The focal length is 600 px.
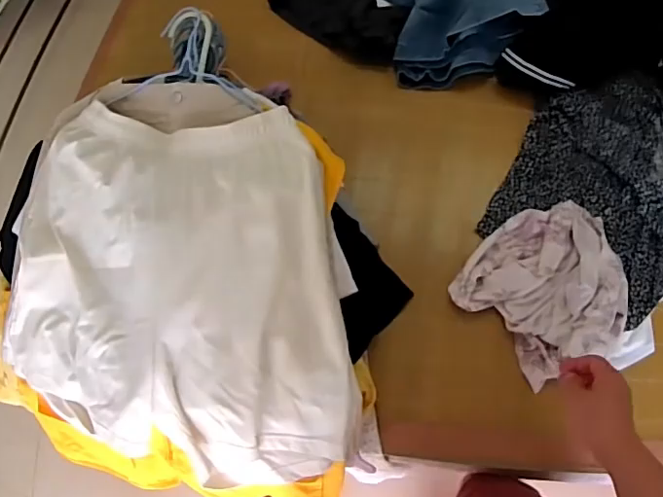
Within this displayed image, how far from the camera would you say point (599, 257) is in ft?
2.468

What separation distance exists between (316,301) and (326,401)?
125 millimetres

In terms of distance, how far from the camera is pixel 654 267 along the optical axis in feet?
2.538

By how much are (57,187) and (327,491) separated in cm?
54.7

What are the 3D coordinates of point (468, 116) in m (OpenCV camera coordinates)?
(0.209, -0.205, 0.895)

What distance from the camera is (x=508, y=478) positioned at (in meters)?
0.787

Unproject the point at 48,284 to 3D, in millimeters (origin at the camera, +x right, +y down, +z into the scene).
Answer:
(-380, 51, 737)

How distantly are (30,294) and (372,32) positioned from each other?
65.9cm

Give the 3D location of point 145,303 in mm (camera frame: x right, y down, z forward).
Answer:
(-231, 68, 714)

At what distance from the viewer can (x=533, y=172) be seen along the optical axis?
0.858 meters

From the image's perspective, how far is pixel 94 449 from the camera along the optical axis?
84.8cm

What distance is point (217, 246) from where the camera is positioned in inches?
27.35

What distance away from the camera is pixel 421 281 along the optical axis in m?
0.831

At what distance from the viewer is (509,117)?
0.879 meters

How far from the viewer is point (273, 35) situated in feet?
3.226

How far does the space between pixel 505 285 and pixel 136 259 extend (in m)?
0.481
